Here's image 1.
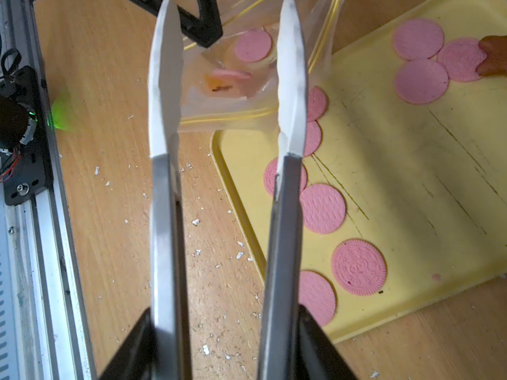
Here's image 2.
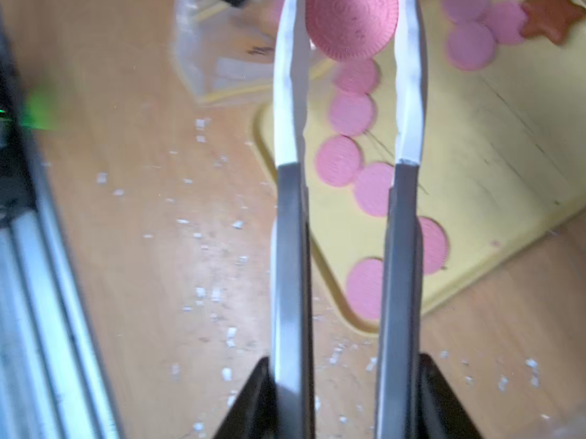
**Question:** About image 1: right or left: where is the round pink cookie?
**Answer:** Right.

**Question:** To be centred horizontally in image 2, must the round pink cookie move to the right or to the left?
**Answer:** Left.

